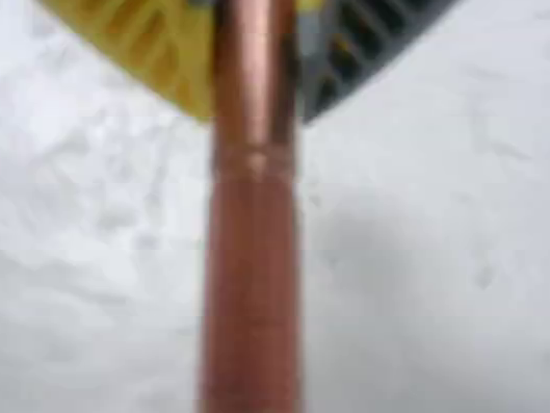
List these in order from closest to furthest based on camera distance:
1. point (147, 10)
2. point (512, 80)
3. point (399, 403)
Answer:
point (147, 10) → point (512, 80) → point (399, 403)

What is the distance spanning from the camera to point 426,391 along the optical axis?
20.4cm

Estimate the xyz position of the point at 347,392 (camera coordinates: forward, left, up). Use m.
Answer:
(0.202, -0.031, -0.079)

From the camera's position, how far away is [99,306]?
0.17m

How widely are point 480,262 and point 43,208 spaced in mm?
155

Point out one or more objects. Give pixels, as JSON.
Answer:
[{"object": "bolt", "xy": [253, 279]}]

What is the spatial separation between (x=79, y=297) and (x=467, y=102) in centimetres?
14.7

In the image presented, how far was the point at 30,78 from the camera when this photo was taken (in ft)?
0.45

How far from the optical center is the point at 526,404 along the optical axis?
0.695 ft

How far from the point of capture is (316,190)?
6.28 inches

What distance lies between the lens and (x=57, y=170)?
14.9 centimetres

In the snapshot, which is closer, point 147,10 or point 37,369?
point 147,10

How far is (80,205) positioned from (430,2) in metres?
0.13

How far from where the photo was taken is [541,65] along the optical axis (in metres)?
0.15

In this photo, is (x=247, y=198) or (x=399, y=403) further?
(x=399, y=403)

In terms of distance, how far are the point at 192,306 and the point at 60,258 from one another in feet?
0.16

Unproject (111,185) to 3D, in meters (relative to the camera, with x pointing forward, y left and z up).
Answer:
(0.152, 0.053, 0.007)

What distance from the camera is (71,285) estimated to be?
0.17m
